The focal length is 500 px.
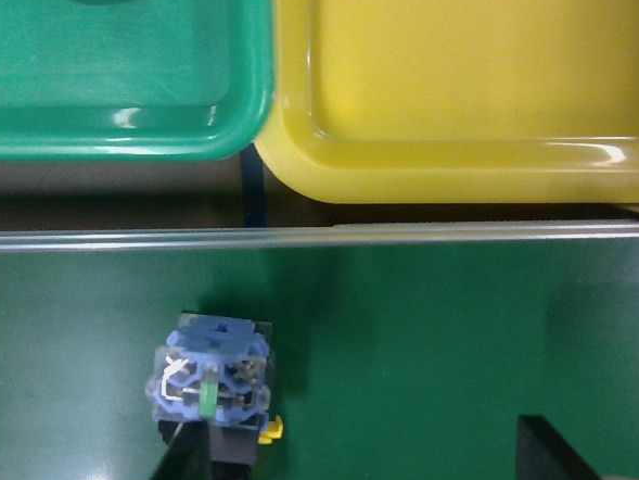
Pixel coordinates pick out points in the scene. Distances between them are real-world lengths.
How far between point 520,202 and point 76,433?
0.193 m

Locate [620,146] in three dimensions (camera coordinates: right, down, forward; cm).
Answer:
(13.5, -4.2, 22.5)

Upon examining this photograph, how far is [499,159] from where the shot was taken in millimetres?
212

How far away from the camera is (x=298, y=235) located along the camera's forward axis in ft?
0.573

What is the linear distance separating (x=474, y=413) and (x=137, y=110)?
18.3cm

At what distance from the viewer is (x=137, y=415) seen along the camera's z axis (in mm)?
182

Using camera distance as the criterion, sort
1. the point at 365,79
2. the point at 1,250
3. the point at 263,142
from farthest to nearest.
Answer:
1. the point at 365,79
2. the point at 263,142
3. the point at 1,250

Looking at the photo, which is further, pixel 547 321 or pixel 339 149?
pixel 339 149

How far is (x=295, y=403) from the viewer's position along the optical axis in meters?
0.181

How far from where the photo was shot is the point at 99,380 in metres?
0.179

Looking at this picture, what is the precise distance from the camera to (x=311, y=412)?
182mm

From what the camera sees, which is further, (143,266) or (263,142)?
(263,142)

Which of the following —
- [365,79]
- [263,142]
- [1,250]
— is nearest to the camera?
[1,250]

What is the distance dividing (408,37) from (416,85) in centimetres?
2.0

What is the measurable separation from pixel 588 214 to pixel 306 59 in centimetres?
13.6

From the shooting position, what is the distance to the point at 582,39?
0.711 feet

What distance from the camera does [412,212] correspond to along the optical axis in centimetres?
22.5

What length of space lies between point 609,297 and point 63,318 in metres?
0.188

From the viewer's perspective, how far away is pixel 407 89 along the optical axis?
8.69 inches

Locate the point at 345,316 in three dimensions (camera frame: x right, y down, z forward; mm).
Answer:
(9, 26, 174)

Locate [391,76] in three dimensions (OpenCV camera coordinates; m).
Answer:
(0.031, -0.071, 0.219)

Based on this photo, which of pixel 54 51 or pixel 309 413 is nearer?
pixel 309 413

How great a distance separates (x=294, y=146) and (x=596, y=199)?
12.5cm
